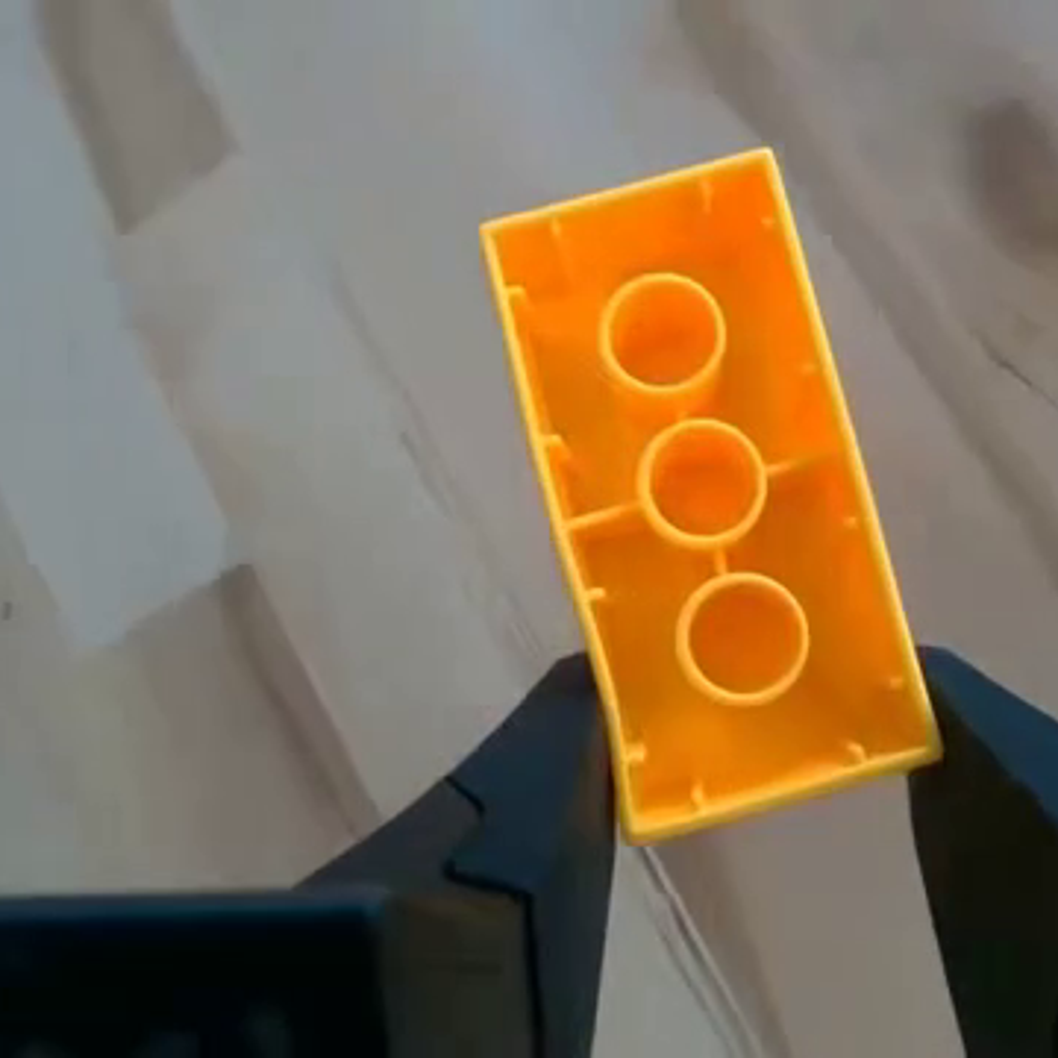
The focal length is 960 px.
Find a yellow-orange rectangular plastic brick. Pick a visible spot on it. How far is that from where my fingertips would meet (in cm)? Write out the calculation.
Where the fingertips would meet: at (751, 694), depth ≈ 10.9 cm
Yellow-orange rectangular plastic brick: at (718, 542), depth ≈ 9.0 cm
Ahead = object depth - fingertip depth = 9.0 - 10.9 = -1.9 cm
Right of the fingertips ≈ -0.5 cm
Down from the fingertips ≈ -1.8 cm
Total distance = sqrt(ahead^2 + right^2 + down^2) = sqrt((-1.9)^2 + (-0.5)^2 + (-1.8)^2) = 2.7 cm
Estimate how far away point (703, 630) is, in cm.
9.2
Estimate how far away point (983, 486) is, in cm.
15.6
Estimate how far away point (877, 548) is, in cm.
8.9
